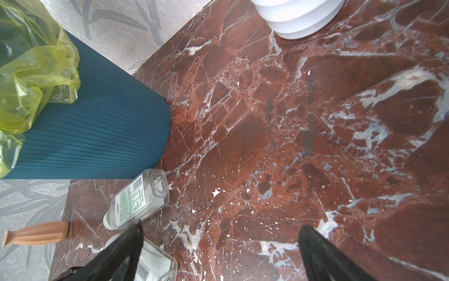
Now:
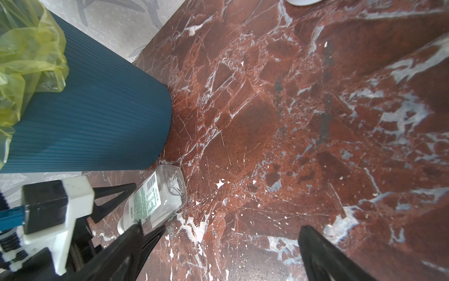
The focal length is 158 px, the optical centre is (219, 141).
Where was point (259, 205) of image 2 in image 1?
[252, 212]
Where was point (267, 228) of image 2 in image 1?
[259, 233]
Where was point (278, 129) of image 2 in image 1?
[269, 143]
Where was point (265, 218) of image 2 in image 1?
[258, 224]
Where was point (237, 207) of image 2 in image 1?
[232, 214]
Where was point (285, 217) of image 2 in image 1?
[276, 222]
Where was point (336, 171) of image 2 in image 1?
[319, 181]
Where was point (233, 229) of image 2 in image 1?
[228, 235]
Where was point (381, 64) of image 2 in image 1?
[352, 92]
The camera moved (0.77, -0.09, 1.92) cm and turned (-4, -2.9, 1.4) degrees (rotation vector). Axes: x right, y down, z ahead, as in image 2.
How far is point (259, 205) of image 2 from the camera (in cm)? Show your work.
In image 1: (252, 212)
Lens distortion: small, but non-square pixels can throw off triangulation
Estimated depth ≈ 18.2 cm
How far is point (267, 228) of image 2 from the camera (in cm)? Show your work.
In image 1: (259, 233)
Lens distortion: small, but non-square pixels can throw off triangulation
Estimated depth ≈ 17.2 cm
